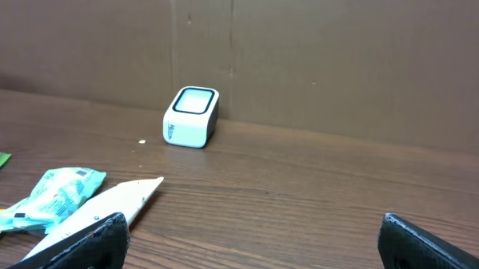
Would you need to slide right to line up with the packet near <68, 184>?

No.

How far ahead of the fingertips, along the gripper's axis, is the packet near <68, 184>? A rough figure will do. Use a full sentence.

The forward offset of the packet near <68, 184> from the gripper's fingertips along the gripper's pointing direction is 202 millimeters.

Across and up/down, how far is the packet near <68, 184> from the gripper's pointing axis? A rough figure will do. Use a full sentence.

The sideways and vertical offset from the gripper's axis to the packet near <68, 184> is 240 millimeters to the left and 130 millimeters down.

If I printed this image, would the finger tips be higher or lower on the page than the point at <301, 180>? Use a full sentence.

The finger tips are lower in the image.

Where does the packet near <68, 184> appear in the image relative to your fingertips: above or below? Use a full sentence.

The packet near <68, 184> appears above the fingertips in the image.

